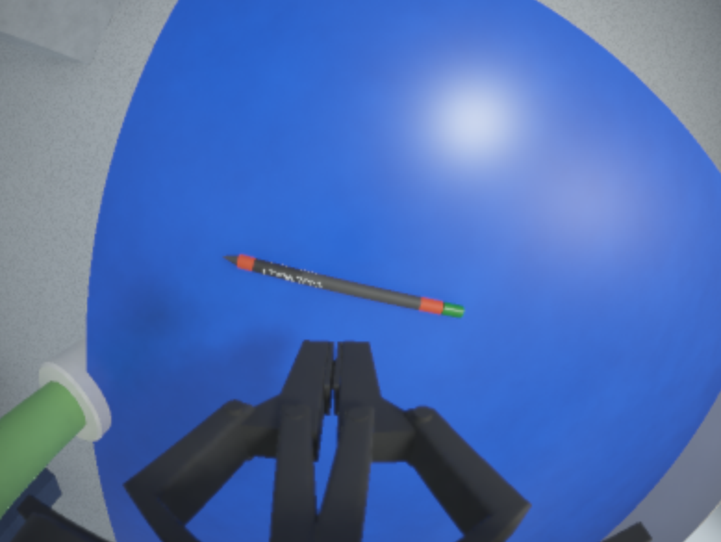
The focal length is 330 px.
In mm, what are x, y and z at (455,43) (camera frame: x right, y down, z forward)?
(58, -134, 156)

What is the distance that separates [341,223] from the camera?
18.2 cm

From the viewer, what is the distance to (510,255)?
188mm

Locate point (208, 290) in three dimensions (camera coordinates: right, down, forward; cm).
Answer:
(-9.6, 1.4, 19.2)

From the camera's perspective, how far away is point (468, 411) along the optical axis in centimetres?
21.6

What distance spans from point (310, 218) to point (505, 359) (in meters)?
0.160

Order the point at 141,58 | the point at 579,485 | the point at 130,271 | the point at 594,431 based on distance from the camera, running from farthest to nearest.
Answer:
the point at 141,58
the point at 579,485
the point at 594,431
the point at 130,271

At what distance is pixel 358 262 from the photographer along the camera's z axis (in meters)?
0.188

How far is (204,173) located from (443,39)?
0.544 ft

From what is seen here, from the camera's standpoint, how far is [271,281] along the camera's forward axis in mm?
190

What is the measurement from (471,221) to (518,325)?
0.260 ft

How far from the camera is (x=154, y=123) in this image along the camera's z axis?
0.540 feet

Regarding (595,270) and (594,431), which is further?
(594,431)

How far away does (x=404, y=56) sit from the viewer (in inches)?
6.23

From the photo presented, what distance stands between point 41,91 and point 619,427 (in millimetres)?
2054

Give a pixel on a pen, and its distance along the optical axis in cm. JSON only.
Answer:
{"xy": [347, 286], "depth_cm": 18.3}

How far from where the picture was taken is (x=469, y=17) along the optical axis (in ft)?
0.494

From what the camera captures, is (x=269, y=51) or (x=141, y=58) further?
(x=141, y=58)
